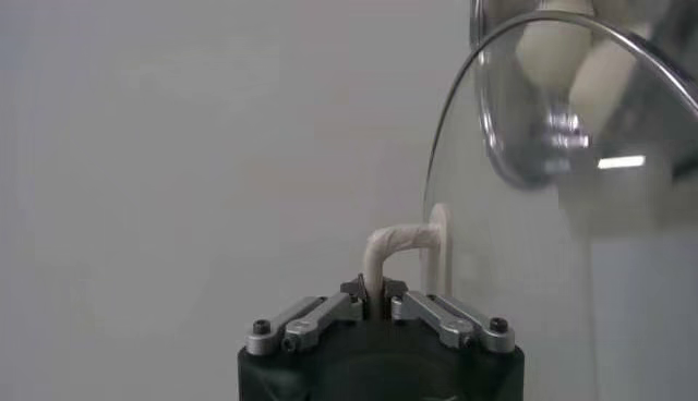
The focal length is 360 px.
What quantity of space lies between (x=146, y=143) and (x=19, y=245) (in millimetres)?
233

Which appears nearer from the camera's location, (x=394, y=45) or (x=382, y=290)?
(x=382, y=290)

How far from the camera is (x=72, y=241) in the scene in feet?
1.687

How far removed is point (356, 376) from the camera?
0.448 feet

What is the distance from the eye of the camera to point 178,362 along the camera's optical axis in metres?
0.532

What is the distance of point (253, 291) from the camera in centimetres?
53.3

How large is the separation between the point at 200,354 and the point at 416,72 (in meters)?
0.529

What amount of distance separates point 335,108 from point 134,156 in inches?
11.75

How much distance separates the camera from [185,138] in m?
0.520

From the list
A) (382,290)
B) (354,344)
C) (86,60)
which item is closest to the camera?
(354,344)

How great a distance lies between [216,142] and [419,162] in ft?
0.983

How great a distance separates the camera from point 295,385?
0.430ft

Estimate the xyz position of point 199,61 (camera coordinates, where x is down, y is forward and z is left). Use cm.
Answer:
(-20.3, 51.6, 22.0)

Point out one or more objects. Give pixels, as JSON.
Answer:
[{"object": "baozi", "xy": [552, 49]}, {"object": "cover", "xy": [524, 251]}]

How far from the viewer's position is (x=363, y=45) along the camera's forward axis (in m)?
0.525

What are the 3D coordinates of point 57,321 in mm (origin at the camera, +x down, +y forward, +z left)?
(175, 520, 430)

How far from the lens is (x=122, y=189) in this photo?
0.515 m

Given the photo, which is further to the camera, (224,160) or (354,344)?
(224,160)
